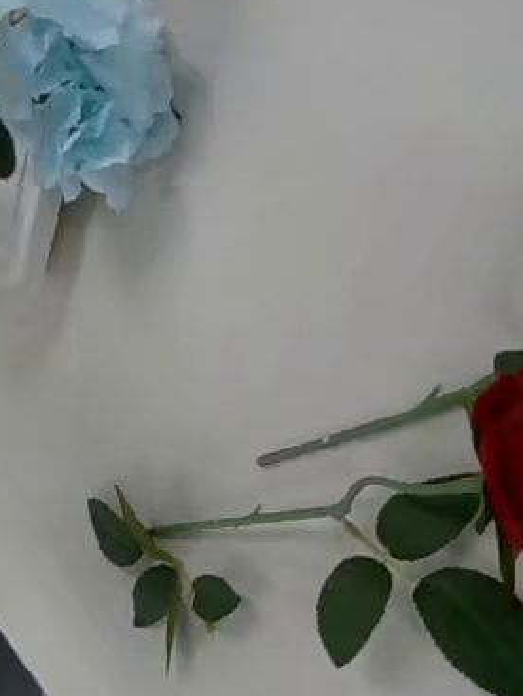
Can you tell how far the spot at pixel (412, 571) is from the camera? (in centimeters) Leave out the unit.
36.2
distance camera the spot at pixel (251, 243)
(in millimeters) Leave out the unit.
443
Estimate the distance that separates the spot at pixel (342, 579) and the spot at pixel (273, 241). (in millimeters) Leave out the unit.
192
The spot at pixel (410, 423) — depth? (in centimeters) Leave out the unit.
37.1
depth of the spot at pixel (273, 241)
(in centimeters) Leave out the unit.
43.3
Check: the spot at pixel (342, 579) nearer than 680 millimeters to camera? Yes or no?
yes
